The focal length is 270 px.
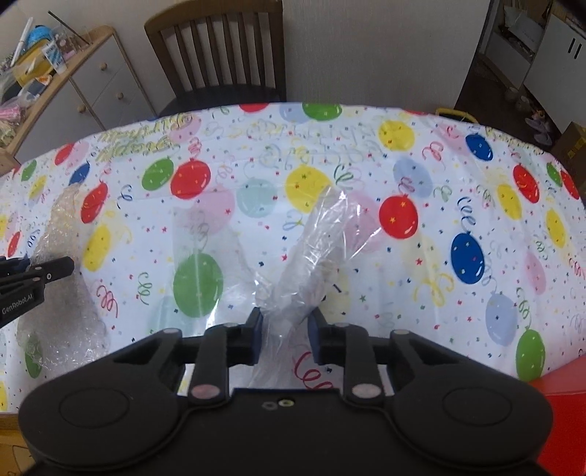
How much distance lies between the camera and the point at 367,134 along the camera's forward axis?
25.5 centimetres

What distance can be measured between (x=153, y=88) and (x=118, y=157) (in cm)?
84.3

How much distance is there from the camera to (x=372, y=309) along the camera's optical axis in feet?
0.62

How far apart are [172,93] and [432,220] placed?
3.515ft

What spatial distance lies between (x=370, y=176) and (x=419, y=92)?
985 mm

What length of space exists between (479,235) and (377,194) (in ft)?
0.35

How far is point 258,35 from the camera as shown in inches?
25.31

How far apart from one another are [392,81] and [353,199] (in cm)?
94.8

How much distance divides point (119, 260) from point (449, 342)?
0.953 feet

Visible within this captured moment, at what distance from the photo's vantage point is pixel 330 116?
26.9 cm

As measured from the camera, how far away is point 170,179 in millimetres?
250

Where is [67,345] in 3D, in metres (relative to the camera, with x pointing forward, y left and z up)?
(0.188, 0.214, -0.093)

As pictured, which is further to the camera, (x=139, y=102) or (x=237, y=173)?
(x=139, y=102)

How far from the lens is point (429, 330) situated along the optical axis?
0.589ft

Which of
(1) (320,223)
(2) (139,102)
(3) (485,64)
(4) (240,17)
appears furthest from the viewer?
(3) (485,64)

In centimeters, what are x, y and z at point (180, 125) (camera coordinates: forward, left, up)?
(28.3, 12.8, 14.8)

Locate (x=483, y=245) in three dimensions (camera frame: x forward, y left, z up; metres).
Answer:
(0.201, -0.177, 0.004)

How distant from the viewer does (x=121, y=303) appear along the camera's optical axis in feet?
0.67

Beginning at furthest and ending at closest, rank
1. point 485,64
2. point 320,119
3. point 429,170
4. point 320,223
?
point 485,64 > point 320,119 > point 429,170 > point 320,223

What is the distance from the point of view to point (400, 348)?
0.08 m

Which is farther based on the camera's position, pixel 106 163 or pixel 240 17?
pixel 240 17

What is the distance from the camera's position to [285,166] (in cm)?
24.5

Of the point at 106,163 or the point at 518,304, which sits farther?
the point at 106,163
